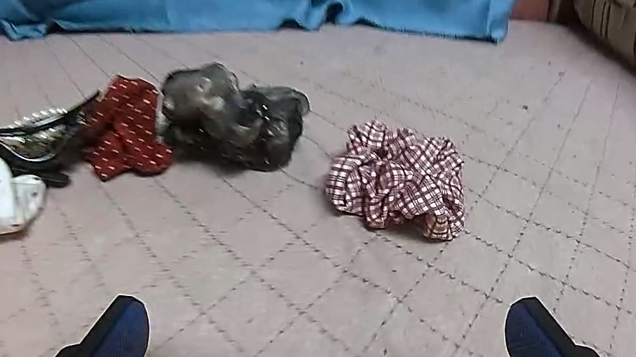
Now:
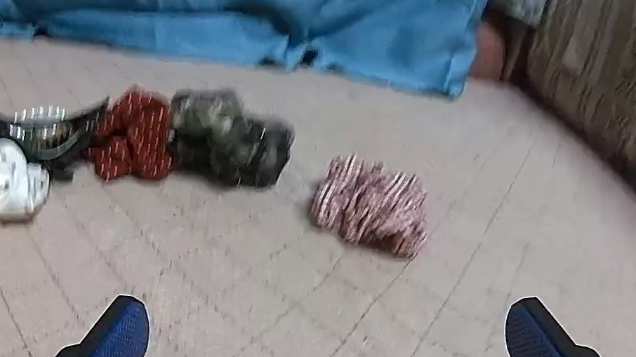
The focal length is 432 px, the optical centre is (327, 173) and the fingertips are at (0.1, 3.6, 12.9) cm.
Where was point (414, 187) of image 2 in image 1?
[447, 155]
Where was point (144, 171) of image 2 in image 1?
[141, 166]
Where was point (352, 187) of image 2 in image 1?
[372, 162]
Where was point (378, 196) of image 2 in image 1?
[400, 172]
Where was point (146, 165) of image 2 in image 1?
[141, 159]
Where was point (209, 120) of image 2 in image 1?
[198, 102]
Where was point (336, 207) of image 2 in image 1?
[354, 187]
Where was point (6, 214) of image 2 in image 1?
out of view
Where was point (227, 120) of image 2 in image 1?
[218, 99]
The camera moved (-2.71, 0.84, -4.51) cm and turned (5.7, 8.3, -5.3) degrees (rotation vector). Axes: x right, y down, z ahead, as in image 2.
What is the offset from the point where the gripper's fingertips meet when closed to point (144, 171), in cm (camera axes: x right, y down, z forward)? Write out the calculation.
In image 1: (141, 166)
Lens distortion: small
Without the rotation = (141, 166) rotated by (-5.7, -8.3, 5.3) degrees = (61, 189)
Parallax in x = 61 - 144 = -83 px
Pixels from centre = 61 - 327 = -266 px
Depth = (focal length × move right - pixels from centre × move ahead) / parallax = (432 × (-2.71) - (-266) × (-4.51)) / (-83) = (-1170.72 - 1199.66) / (-83) = -2370.38 / (-83) = 28.6 cm
Right of the camera ≈ -12.9 cm
Down from the camera ≈ -0.1 cm
From the fingertips = (right, down, depth) - fingertips = (-12.9, -0.1, 28.6) - (0.1, 3.6, 12.9) = (-13.0, -3.7, 15.7) cm
Would closing now pinch that exact spot? no
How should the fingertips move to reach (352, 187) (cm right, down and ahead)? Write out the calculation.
In image 1: (372, 162)
Lens distortion: small
Without the rotation = (372, 162) rotated by (-5.7, -8.3, 5.3) degrees = (308, 206)
Parallax in x = 308 - 352 = -44 px
Pixels from centre = 308 - 327 = -19 px
Depth = (focal length × move right - pixels from centre × move ahead) / parallax = (432 × (-2.71) - (-19) × (-4.51)) / (-44) = (-1170.72 - 85.69) / (-44) = -1256.41 / (-44) = 28.6 cm
Right of the camera = (x - centre x) × depth / focal length = (352 - 327) × 28.6 / 432 = 1.7 cm
Down from the camera = (y - centre y) × depth / focal length = (187 - 173) × 28.6 / 432 = 0.9 cm
From the fingertips = (right, down, depth) - fingertips = (1.7, 0.9, 28.6) - (0.1, 3.6, 12.9) = (1.6, -2.7, 15.7) cm
Would closing now pinch that exact spot? no
